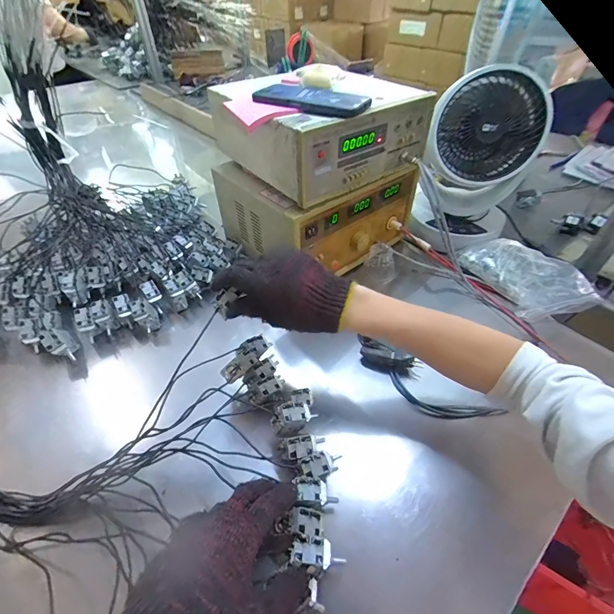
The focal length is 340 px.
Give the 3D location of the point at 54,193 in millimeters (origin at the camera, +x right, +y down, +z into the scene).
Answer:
(-492, -220, 667)

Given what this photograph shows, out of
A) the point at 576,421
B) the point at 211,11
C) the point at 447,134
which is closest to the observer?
the point at 576,421

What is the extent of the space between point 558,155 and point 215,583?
4.833ft

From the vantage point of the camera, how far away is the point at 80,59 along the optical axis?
212.6 centimetres

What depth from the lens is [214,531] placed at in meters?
0.282

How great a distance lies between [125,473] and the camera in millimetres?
386

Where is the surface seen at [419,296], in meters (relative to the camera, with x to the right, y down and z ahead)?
(0.211, -0.019, 0.643)

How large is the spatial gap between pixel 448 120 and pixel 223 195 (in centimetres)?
45.9

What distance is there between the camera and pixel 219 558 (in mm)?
260

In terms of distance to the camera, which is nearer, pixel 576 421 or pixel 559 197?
pixel 576 421

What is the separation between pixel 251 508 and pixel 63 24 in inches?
106.58

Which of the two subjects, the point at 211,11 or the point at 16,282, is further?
the point at 211,11

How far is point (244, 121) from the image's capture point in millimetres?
462

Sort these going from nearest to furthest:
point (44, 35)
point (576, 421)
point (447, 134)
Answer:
1. point (576, 421)
2. point (447, 134)
3. point (44, 35)

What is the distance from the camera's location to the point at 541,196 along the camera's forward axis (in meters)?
0.876

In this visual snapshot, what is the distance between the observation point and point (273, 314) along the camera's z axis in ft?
1.341

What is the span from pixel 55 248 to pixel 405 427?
0.697 metres

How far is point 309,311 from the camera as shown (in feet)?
1.298

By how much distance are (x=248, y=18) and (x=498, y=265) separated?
169.9 cm

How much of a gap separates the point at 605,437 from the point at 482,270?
44.2 centimetres

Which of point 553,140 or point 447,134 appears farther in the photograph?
point 553,140

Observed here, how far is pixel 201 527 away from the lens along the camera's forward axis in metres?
0.295

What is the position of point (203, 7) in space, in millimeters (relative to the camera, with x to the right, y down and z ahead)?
(-473, -1362, 1559)
